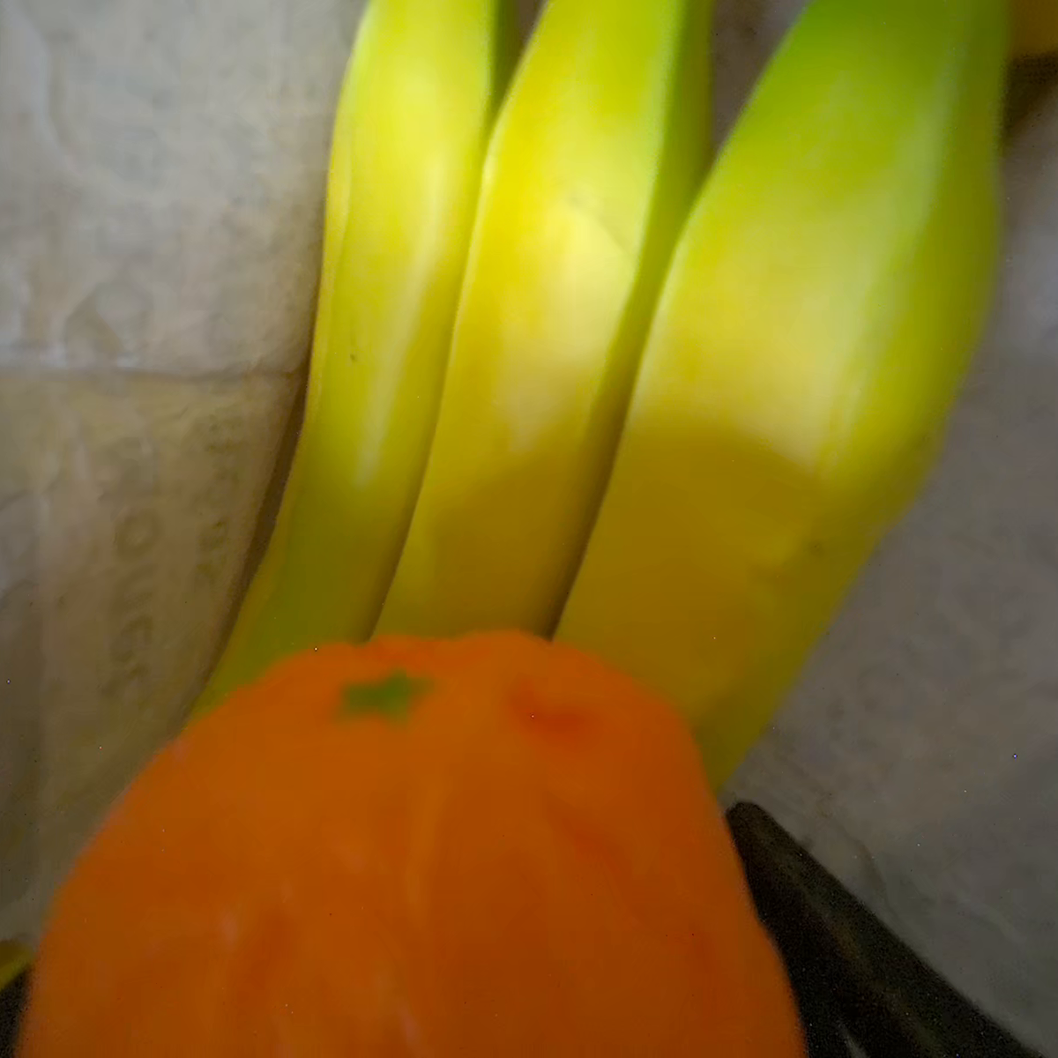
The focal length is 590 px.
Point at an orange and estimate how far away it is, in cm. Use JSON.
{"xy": [306, 824], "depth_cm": 5.4}
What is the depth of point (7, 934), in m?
0.101
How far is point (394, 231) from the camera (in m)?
0.088
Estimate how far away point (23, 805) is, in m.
0.096
